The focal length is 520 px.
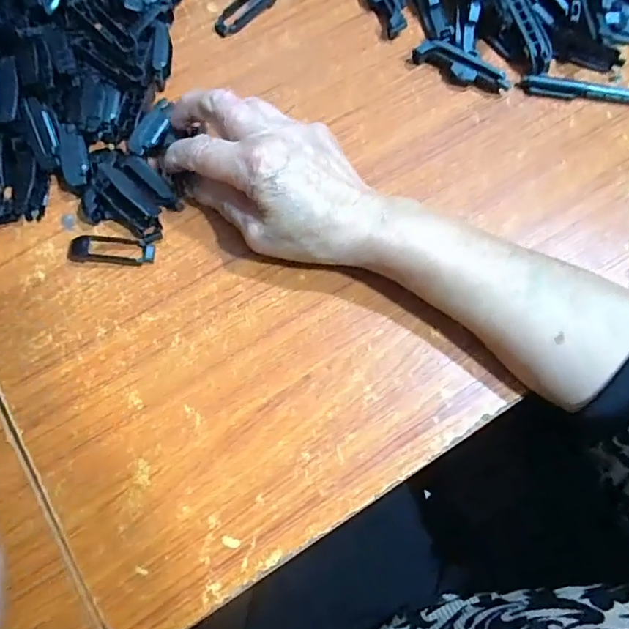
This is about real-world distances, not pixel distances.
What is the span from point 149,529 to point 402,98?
345 millimetres

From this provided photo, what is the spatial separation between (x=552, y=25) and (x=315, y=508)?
1.299 ft

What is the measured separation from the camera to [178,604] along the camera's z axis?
29.4 centimetres

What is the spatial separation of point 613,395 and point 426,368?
106mm

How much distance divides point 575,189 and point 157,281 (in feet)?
1.000

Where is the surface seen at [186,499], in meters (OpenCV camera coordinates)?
(-0.076, 0.111, 0.310)

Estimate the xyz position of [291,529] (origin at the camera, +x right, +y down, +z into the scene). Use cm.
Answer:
(-1.3, 12.7, 30.6)

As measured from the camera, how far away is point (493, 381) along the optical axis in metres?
0.331

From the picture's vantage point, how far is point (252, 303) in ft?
1.135

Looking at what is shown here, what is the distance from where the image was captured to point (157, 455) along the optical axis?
0.317 meters

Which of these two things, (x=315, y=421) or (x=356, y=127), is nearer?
(x=315, y=421)

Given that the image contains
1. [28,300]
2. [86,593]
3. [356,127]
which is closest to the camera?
[86,593]

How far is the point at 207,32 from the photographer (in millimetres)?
411

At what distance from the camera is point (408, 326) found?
34.2cm

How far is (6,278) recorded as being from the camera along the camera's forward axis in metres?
0.351

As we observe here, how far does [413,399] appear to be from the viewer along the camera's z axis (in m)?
0.327

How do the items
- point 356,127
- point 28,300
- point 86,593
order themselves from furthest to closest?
point 356,127, point 28,300, point 86,593

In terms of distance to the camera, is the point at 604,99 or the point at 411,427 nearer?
the point at 411,427

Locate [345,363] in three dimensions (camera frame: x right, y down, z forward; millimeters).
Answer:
(20, 32, 333)

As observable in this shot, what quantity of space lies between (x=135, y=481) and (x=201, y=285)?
5.09 inches

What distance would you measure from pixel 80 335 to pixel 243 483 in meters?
0.143

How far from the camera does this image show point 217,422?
323mm

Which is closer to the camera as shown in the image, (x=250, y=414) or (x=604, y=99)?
(x=250, y=414)
